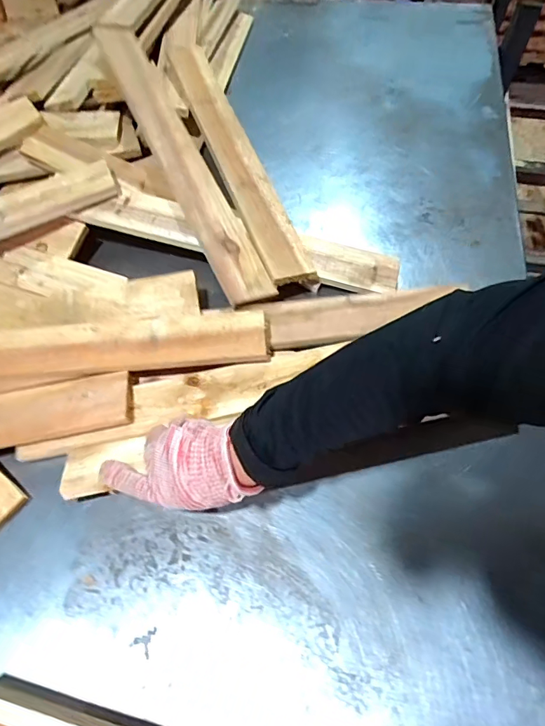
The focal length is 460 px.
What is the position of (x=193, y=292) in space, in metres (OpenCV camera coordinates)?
(-0.098, -0.087, 0.573)

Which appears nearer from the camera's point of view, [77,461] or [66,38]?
[77,461]

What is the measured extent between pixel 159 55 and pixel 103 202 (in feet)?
1.117

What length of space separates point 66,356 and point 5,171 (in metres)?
0.382

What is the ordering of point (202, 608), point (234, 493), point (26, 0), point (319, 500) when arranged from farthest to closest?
point (26, 0) → point (319, 500) → point (202, 608) → point (234, 493)

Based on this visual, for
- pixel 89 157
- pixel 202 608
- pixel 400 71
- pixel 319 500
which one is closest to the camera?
pixel 202 608

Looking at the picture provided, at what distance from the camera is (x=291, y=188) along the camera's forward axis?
0.745 meters

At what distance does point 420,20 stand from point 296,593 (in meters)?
1.181

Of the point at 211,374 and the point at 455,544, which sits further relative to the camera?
the point at 211,374

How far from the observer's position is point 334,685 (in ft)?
1.346

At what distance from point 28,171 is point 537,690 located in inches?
34.88

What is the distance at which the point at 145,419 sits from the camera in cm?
51.3

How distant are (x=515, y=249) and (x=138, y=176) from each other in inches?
21.87

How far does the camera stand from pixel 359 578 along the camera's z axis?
1.487 feet

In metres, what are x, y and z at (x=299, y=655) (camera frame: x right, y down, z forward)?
(0.025, 0.268, 0.423)

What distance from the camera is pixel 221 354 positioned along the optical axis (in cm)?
51.8

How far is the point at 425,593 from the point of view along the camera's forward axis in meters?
0.446

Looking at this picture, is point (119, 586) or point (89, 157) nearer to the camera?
point (119, 586)

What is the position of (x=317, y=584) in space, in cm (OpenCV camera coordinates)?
(4.4, 21.7, 45.2)

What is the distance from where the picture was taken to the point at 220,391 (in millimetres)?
530

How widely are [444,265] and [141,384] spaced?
0.441m

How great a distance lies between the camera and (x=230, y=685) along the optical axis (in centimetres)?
41.2

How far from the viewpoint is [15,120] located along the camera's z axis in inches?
27.78
